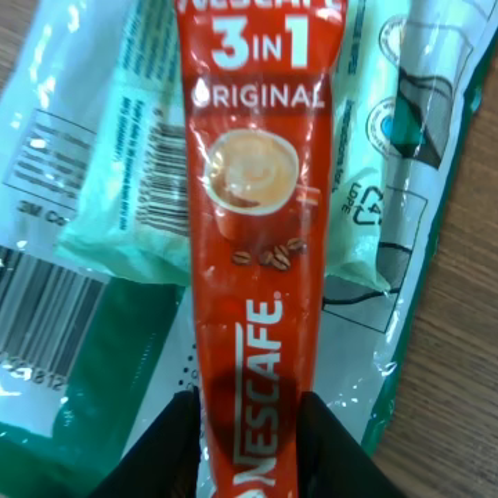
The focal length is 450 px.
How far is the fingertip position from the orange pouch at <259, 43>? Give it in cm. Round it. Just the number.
7
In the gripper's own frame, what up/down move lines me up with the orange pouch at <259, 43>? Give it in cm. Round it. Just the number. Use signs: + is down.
-7
